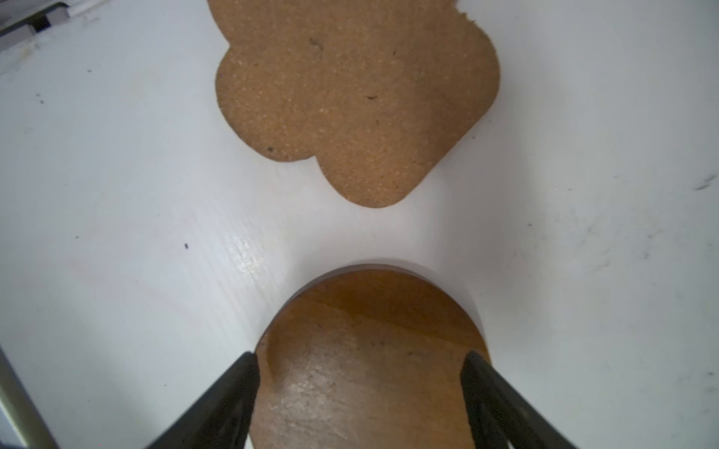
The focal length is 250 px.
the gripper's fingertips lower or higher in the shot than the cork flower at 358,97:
Lower.
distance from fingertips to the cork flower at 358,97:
0.100 metres.
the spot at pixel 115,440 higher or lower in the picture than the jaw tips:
Lower.
